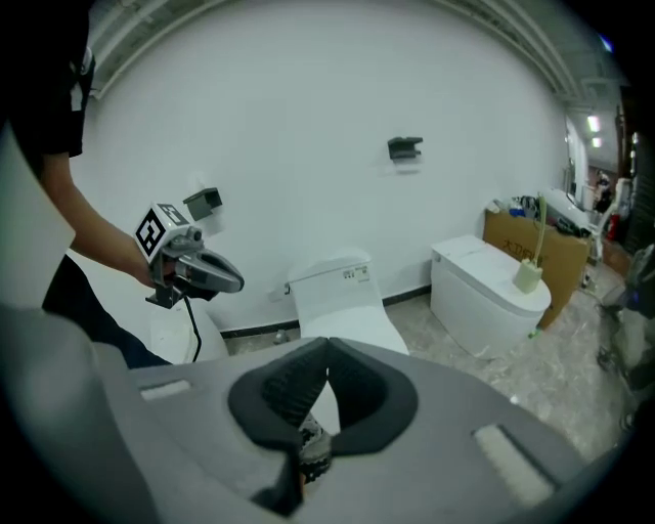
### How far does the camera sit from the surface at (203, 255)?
roughly 23.0 centimeters

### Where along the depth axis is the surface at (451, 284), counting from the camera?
roughly 72.5 centimeters

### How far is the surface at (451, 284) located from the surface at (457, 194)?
roughly 64.5 centimeters

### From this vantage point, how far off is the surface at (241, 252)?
roughly 88.6 centimeters

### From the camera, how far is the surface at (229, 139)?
roughly 61.4 centimeters

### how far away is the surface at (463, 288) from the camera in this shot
roughly 64.0 centimeters

